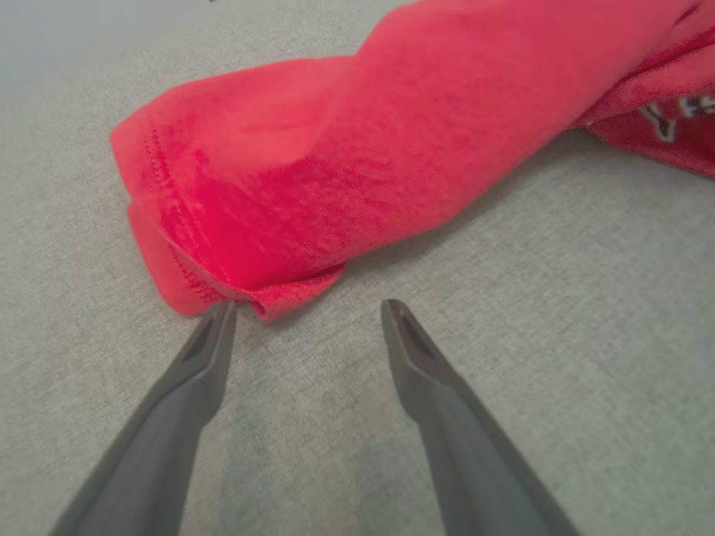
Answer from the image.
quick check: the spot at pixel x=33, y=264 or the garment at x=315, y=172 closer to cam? The garment at x=315, y=172
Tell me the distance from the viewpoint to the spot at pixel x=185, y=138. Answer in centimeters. 13.0 centimeters
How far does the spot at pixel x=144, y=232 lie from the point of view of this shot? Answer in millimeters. 128 millimeters
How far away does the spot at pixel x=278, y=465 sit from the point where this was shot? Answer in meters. 0.104 meters
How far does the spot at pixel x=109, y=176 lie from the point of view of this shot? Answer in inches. 6.4 inches
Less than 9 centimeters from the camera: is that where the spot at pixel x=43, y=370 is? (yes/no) No
